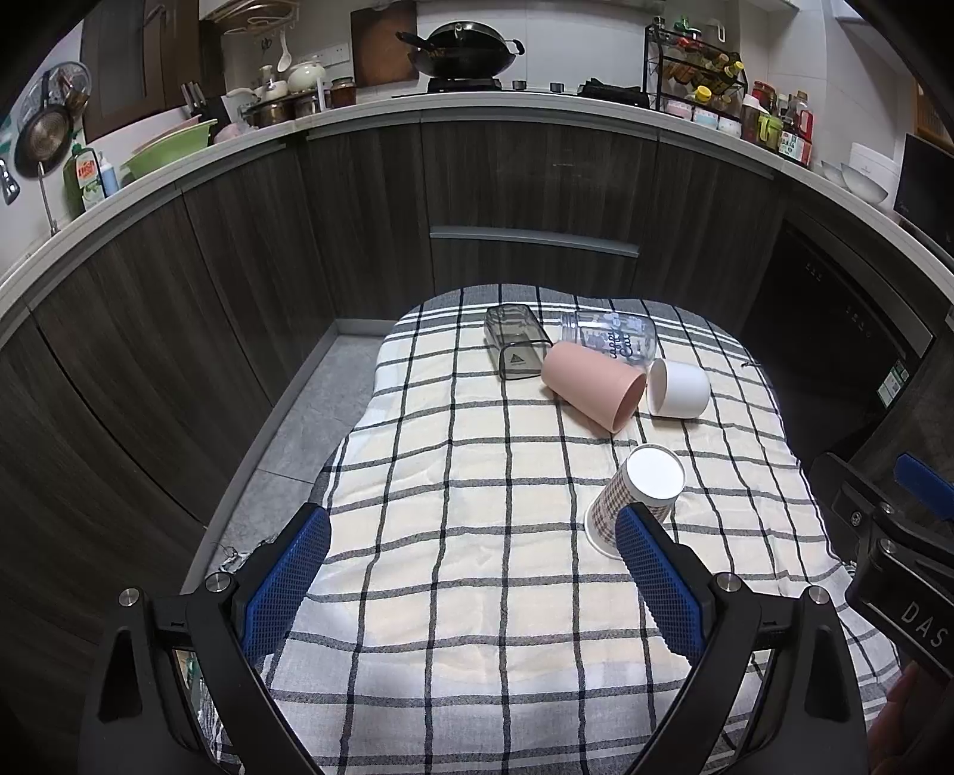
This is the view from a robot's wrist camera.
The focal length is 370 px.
Width across the pink cup at (597,383), please. Answer: 6.6cm
Ranking the cloth at (465,634) and the white cup at (677,388) by distance from the camera, which comes out farther? Answer: The white cup
